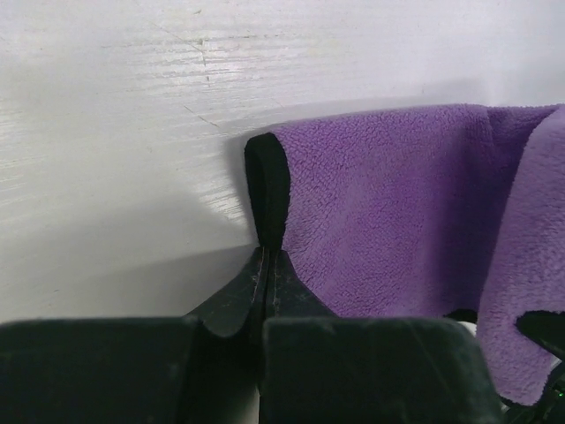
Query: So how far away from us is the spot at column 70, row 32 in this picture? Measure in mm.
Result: About 97mm.
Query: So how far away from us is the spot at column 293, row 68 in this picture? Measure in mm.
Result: About 133mm.
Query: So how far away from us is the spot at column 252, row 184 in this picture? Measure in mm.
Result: About 134mm.
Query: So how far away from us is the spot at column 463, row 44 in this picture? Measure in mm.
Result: About 177mm.
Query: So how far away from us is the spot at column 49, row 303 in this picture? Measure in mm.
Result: About 113mm.
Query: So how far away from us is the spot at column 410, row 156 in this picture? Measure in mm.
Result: About 160mm.
